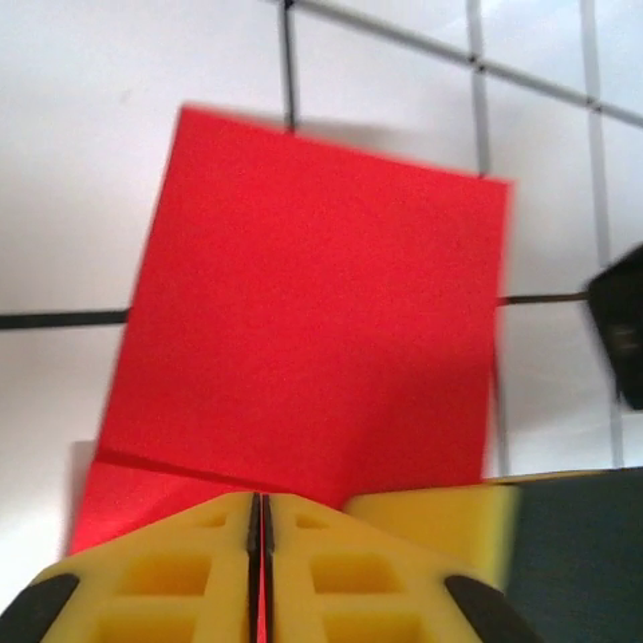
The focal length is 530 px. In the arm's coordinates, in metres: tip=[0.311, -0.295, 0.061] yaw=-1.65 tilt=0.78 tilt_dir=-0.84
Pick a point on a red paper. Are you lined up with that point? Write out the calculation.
Red paper: at (306, 354)
Where the gripper would land if lowered straight down: (153, 471)
Error right in the image ≈ 0.039 m
Error up in the image ≈ 0.029 m
Image right, in the arm's axes = (cos(yaw), sin(yaw)) = (cos(-1.65), sin(-1.65)) = (-0.079, -0.997)
Image up, in the arm's axes = (-sin(yaw), cos(yaw)) = (0.997, -0.079)
Move = error right × image right + error up × image up = 0.039 × (-0.079, -0.997) + 0.029 × (0.997, -0.079) = (0.026, -0.041) m
Goal = tip + move = (0.311, -0.295) + (0.026, -0.041) = (0.337, -0.336) m
Length of the move = √(0.026² + (-0.041)²) = 0.049 m
Lined up (within 0.02 m)? 0.049 ≥ 0.02, so no
